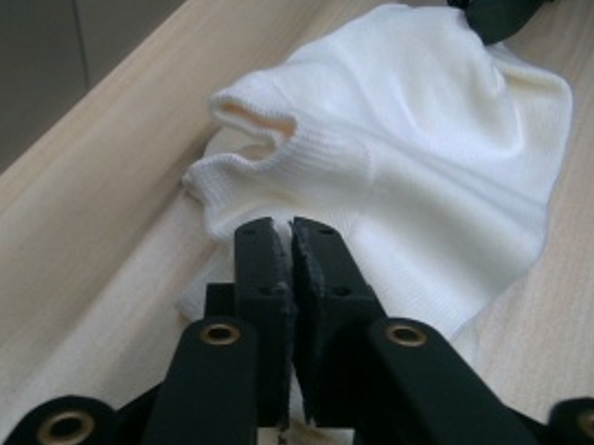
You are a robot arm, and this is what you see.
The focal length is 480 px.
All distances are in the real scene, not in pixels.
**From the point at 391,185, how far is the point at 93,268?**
7.9cm

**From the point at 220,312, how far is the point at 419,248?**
5.0cm

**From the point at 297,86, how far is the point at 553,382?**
10.3cm

